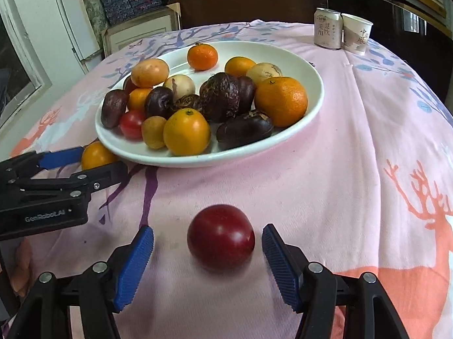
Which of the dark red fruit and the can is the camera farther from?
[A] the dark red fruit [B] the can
[B] the can
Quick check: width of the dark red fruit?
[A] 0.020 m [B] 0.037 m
[B] 0.037 m
